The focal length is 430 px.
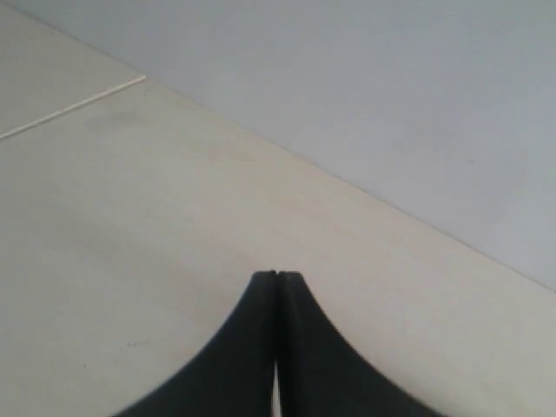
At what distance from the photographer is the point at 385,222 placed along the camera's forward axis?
0.650 m

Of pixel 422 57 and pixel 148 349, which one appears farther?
pixel 422 57

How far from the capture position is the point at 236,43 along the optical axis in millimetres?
652

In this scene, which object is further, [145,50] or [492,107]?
[145,50]

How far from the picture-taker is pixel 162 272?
415 mm

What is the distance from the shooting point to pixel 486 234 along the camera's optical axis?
0.679 metres

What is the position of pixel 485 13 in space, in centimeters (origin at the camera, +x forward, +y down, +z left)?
(54.0, -21.9, -26.0)

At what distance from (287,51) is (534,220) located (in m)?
0.447

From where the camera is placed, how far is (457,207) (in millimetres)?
672

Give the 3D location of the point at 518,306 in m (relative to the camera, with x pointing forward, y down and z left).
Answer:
(0.612, 0.166, -0.342)

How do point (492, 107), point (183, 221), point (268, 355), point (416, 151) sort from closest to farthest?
point (268, 355)
point (183, 221)
point (492, 107)
point (416, 151)

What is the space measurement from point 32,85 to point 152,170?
0.209 metres

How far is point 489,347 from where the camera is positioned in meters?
0.518

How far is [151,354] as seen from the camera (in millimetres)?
348

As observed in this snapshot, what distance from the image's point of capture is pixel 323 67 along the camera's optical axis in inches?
24.82

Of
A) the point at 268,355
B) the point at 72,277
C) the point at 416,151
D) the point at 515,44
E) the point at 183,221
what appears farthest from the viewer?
the point at 416,151

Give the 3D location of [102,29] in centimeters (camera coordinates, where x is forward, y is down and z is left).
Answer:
(71.0, -26.3, 28.7)

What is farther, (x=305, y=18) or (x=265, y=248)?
(x=305, y=18)

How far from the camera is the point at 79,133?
1.753 ft

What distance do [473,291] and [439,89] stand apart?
0.932 feet

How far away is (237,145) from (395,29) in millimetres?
277

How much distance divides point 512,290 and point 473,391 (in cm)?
24.5

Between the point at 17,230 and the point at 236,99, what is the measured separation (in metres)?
0.395
